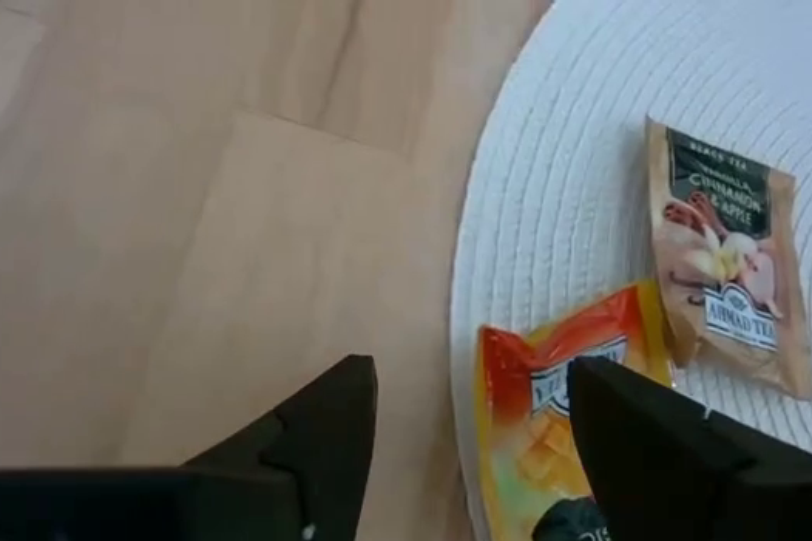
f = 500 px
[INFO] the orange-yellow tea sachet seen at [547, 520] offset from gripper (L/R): Right by 2 centimeters
